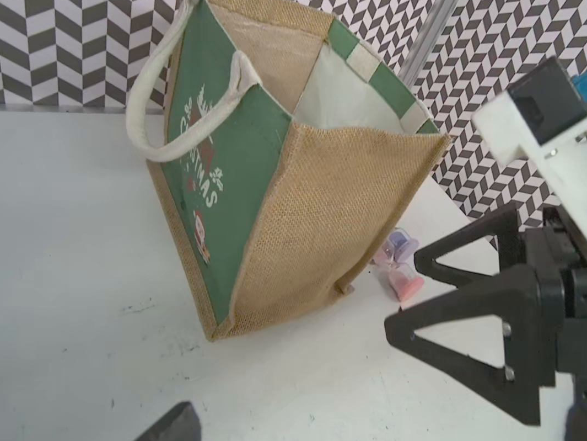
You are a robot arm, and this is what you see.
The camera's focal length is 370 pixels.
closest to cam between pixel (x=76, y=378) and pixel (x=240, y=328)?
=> pixel (x=76, y=378)
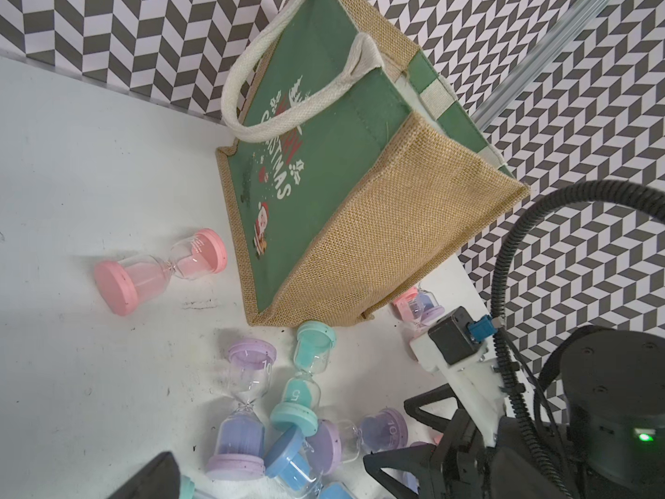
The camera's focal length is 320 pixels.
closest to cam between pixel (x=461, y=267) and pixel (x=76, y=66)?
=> pixel (x=76, y=66)
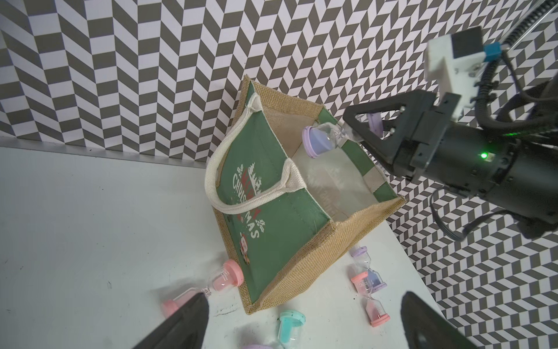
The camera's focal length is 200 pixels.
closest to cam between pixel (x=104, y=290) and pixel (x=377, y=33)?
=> pixel (x=104, y=290)
